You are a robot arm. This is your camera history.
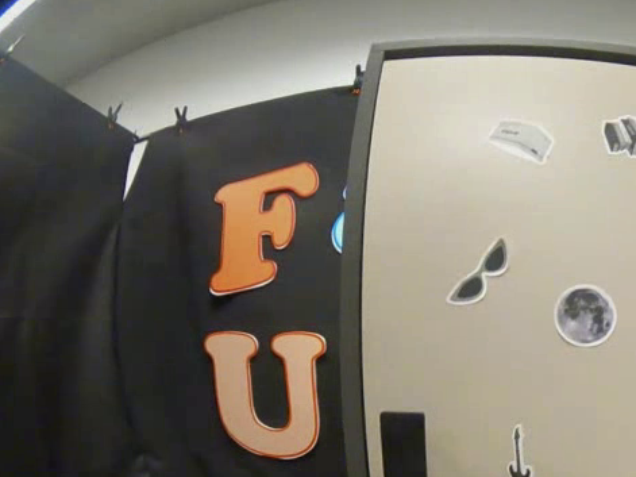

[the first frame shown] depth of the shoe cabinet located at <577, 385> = 0.239 m
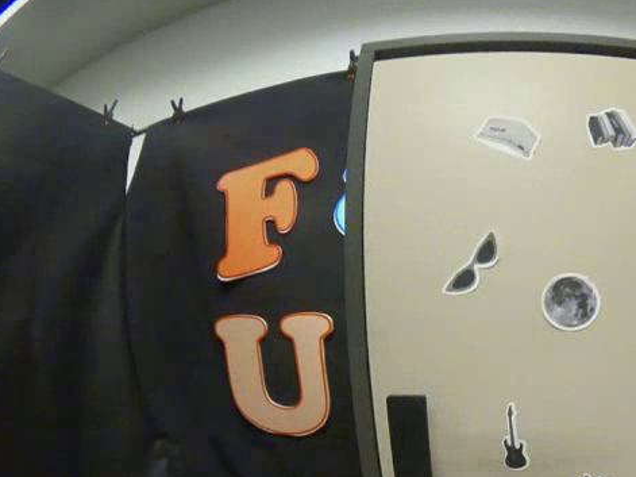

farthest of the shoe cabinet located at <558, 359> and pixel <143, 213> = pixel <143, 213>
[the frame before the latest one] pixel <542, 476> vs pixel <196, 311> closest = pixel <542, 476>
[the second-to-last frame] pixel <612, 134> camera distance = 0.286 m
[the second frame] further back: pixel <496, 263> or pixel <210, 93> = pixel <210, 93>
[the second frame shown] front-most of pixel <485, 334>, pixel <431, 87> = pixel <485, 334>
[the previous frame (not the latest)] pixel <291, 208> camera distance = 1.030 m
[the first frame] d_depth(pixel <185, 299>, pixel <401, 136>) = 0.744 m
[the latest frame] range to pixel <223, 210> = 1.139 m
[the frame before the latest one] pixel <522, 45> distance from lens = 0.343 m
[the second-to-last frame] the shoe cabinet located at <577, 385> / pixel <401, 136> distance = 0.253 m
